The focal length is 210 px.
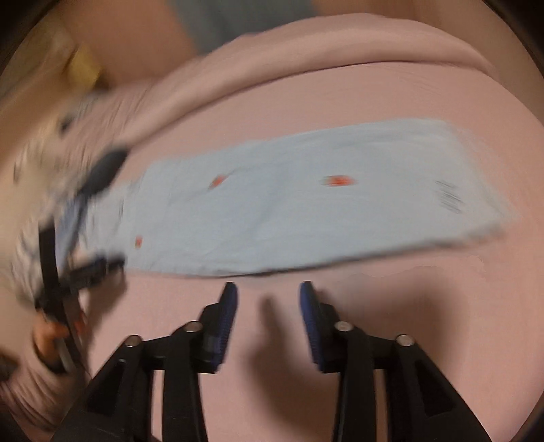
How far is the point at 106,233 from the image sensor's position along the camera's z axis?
1.087ft

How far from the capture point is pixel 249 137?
34.9 cm

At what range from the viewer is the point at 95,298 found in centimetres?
30.9

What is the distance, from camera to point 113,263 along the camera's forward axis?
30.1 cm

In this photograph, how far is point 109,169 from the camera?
0.607m

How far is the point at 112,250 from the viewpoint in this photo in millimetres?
314

